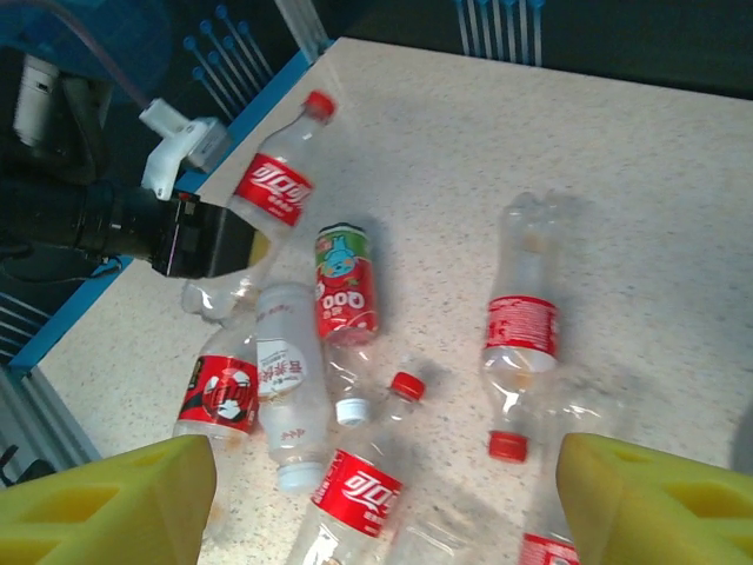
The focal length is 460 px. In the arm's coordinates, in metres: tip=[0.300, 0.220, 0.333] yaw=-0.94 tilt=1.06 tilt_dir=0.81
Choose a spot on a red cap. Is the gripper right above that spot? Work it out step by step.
Red cap: pixel (508, 447)
Going straight down, the gripper lands at: (514, 550)
Error right in the image ≈ 0.011 m
Error up in the image ≈ 0.065 m
Image right, in the arm's axes = (cos(yaw), sin(yaw)) = (cos(-0.94), sin(-0.94)) = (0.590, -0.808)
Image up, in the arm's axes = (-sin(yaw), cos(yaw)) = (0.808, 0.590)
Move = error right · image right + error up · image up = 0.011 · (0.590, -0.808) + 0.065 · (0.808, 0.590) = (0.059, 0.029) m
Goal = tip + move = (0.300, 0.220) + (0.059, 0.029) = (0.359, 0.249) m
Distance to move = √(0.059² + 0.029²) = 0.066 m
Lined up (within 0.02 m)? 0.066 ≥ 0.02, so no
